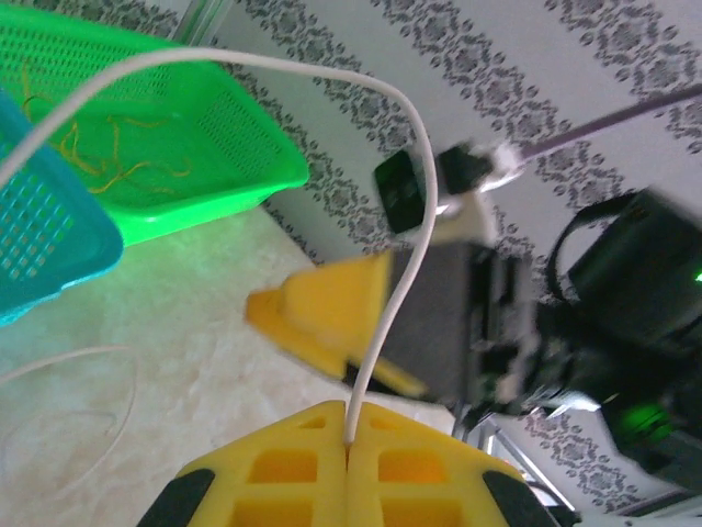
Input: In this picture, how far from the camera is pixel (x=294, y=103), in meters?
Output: 0.676
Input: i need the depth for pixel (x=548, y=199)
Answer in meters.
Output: 0.573
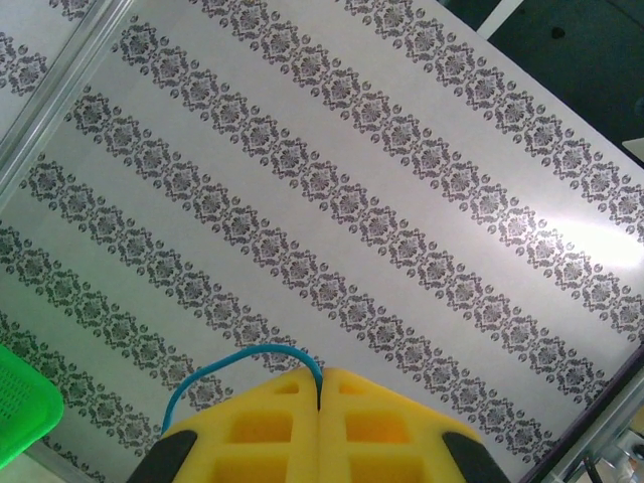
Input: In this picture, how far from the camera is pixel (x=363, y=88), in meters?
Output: 0.617
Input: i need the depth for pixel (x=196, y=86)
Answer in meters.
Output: 0.625
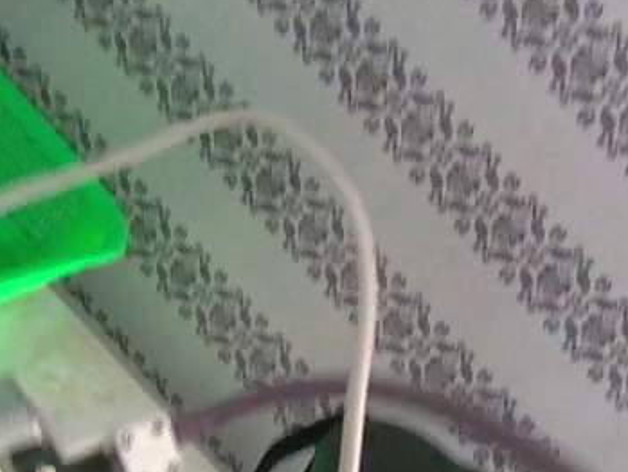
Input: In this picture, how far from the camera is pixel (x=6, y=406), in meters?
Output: 0.192
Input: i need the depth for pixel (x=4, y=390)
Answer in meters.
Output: 0.202
